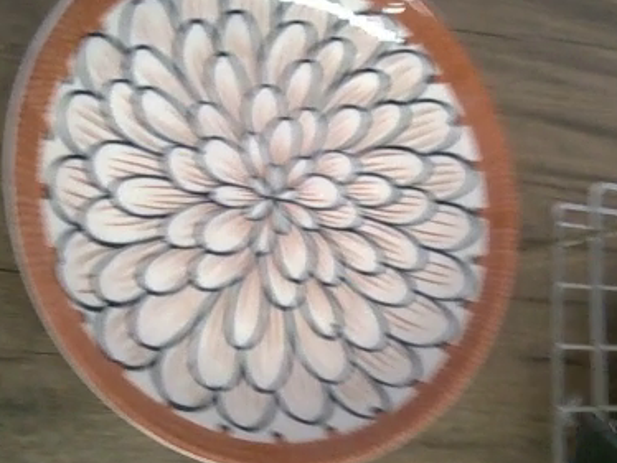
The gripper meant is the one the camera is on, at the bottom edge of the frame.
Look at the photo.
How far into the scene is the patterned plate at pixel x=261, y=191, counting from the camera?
Relative to the camera, the patterned plate sits at a depth of 26.3 cm.

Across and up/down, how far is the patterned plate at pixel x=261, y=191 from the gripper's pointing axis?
The sideways and vertical offset from the gripper's axis to the patterned plate at pixel x=261, y=191 is 0.3 cm to the left and 2.7 cm down.

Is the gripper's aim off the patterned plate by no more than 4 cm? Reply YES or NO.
YES

